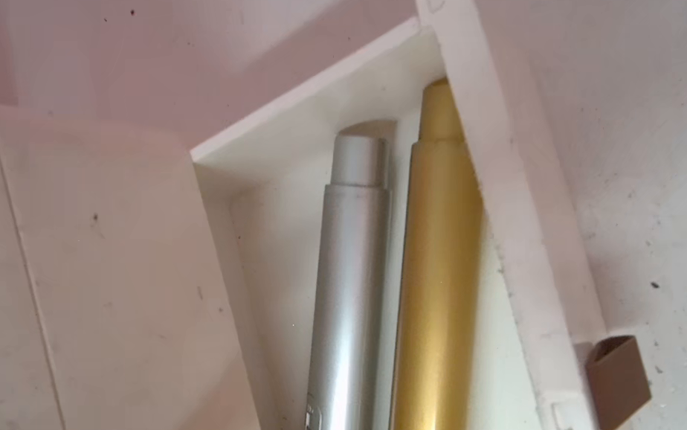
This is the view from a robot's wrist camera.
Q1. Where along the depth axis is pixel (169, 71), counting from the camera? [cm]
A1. 34.0

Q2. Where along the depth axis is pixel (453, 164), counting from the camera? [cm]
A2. 19.8

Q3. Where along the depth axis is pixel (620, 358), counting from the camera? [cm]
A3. 16.0

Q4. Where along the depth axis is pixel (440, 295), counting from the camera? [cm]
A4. 19.8

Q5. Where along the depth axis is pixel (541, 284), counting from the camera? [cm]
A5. 14.5

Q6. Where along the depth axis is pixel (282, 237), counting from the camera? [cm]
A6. 28.9

